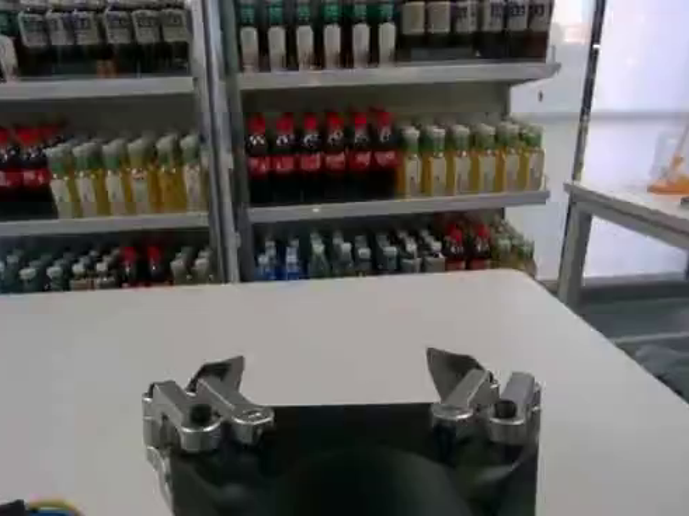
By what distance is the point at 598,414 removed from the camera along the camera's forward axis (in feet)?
1.238

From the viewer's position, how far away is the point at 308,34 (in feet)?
4.072

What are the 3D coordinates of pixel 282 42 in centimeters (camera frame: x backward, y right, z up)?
(-124.2, -16.6, 57.4)

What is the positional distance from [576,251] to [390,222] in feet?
1.924

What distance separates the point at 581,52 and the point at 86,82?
5.440 ft

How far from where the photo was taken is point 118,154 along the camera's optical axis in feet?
4.162

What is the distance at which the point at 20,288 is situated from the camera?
1.321 metres

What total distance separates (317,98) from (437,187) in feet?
1.614

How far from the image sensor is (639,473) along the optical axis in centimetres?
31.8

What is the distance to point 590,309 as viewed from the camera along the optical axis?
2.213m

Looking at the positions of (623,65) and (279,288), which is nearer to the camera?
(279,288)

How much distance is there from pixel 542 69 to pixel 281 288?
1.098 metres

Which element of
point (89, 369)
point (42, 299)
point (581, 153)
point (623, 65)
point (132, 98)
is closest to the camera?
point (89, 369)

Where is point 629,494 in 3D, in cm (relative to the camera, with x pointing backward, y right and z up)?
(-30.2, 18.4, -15.3)

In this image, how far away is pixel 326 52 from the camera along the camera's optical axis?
49.68 inches

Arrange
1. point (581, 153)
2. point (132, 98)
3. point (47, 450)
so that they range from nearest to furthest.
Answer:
point (47, 450) → point (581, 153) → point (132, 98)

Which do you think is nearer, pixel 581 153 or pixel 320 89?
pixel 581 153

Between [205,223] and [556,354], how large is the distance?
1.054 metres

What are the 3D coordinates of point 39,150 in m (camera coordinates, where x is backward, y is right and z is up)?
(-1.237, -0.835, 0.294)

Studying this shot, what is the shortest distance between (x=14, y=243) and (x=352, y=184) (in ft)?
3.681

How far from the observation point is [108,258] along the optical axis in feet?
4.550

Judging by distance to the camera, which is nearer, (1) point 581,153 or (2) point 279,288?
(2) point 279,288

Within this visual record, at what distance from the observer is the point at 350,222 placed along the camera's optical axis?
158.7cm
